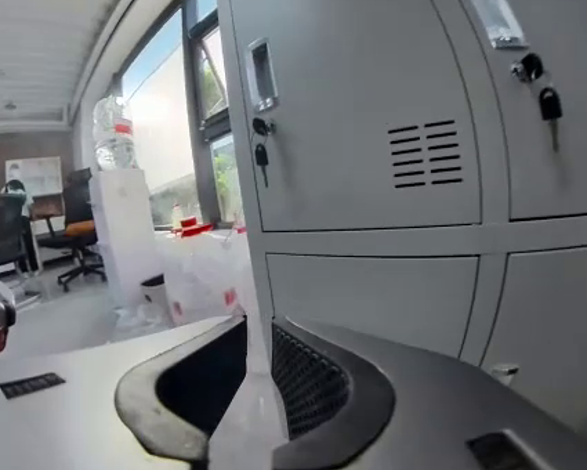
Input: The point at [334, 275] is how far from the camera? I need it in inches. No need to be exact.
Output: 10 inches.
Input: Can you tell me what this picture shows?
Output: A gripper's dark fingers point toward grey metal cabinets with keys in their locks, in a bright office with large windows, a water dispenser and desk chairs in the background.
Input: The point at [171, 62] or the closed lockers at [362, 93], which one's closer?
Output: The closed lockers at [362, 93], it seems.
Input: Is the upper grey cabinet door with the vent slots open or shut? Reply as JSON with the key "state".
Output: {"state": "shut"}
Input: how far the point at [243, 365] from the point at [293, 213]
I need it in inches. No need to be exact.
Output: Straight line: 8 inches.
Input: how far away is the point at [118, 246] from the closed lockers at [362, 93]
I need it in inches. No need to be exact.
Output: approx 50 inches
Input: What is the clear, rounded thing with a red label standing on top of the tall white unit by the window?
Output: A large water bottle
